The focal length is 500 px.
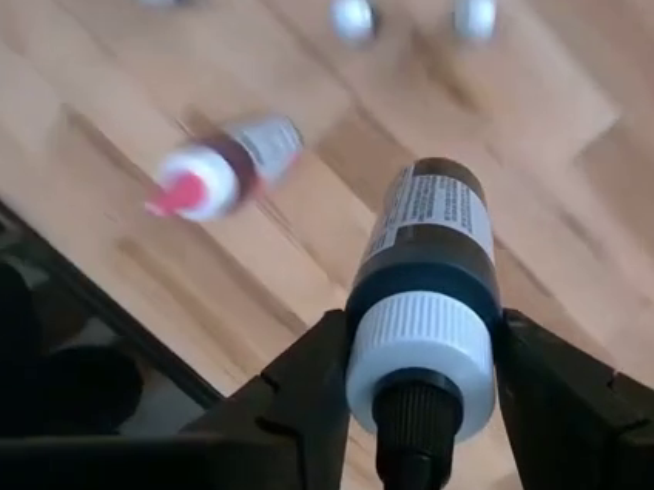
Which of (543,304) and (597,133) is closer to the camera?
(597,133)

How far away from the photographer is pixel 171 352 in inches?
14.70

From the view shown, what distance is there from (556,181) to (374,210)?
0.102 meters

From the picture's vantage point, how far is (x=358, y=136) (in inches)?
10.91

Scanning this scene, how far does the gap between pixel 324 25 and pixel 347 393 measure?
0.723 ft

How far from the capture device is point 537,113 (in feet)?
0.816

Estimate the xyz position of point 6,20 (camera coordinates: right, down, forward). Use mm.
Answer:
(-182, -129, 306)

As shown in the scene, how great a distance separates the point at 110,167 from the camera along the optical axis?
0.325 metres

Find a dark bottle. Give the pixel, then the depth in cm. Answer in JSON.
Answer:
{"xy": [431, 234], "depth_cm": 11.3}

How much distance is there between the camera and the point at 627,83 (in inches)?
9.16

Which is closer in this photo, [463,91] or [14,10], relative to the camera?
[463,91]

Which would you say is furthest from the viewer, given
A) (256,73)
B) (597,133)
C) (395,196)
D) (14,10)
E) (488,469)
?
(488,469)

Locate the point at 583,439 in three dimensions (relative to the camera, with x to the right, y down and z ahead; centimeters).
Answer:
(3.4, 2.6, 6.2)

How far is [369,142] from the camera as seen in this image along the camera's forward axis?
0.908ft

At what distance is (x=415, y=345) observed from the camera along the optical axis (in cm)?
8.6

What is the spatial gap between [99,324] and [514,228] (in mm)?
295

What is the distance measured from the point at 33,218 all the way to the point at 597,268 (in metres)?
0.360

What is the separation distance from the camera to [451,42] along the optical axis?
247mm
